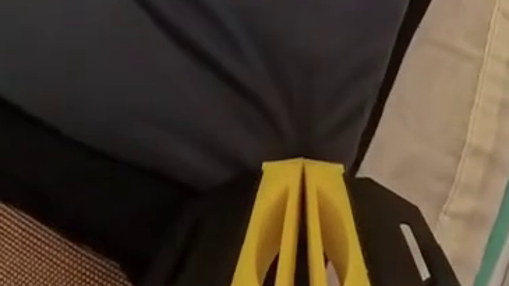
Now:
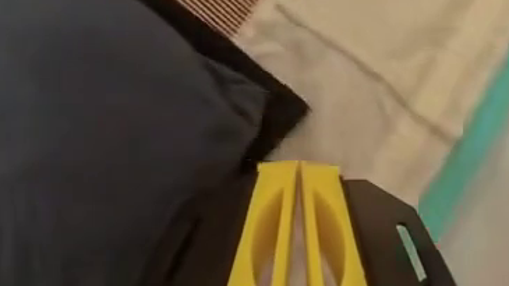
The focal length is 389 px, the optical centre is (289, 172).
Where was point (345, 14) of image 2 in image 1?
out of view
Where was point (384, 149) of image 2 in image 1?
out of view
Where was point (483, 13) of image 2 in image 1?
out of view
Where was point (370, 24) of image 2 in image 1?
out of view
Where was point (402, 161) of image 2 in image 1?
out of view
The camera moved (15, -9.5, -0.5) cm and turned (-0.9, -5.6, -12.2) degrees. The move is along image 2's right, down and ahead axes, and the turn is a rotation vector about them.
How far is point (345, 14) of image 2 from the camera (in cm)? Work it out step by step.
Same point in image 1: out of view, so can't triangulate
Depth ≈ 22.0 cm
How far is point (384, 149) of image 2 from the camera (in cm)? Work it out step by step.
Same point in image 1: out of view, so can't triangulate
Depth ≈ 22.5 cm
